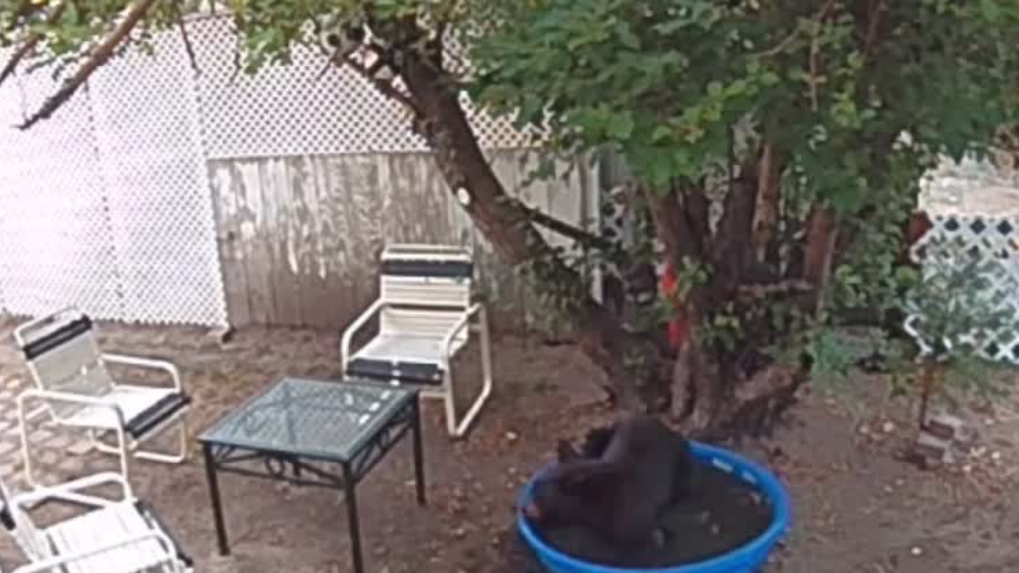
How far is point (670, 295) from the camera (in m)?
4.652
